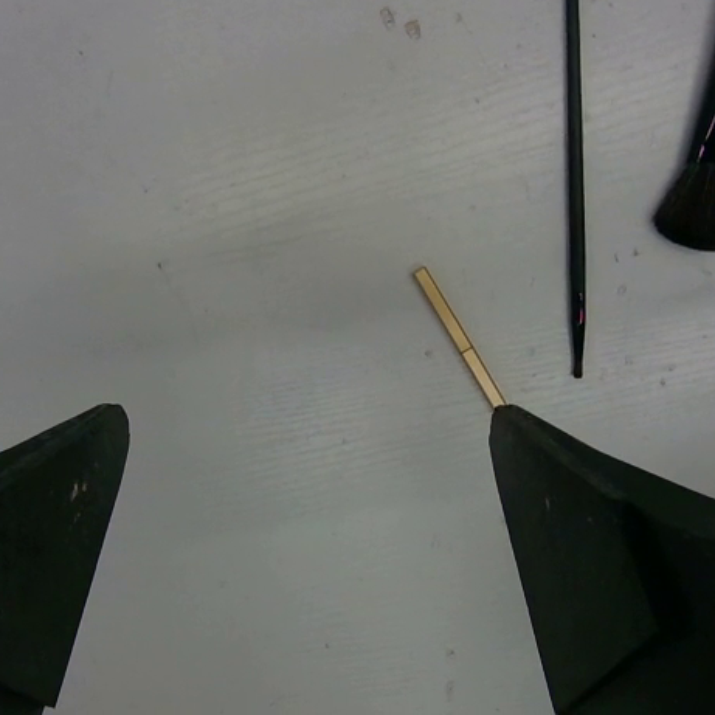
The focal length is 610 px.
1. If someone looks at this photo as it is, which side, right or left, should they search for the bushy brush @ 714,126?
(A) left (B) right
(B) right
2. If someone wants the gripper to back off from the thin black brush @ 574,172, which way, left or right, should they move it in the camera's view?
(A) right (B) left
(B) left
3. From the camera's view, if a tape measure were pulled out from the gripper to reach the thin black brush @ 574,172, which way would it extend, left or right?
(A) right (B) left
(A) right
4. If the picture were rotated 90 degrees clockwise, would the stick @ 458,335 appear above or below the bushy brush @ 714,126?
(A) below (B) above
(B) above
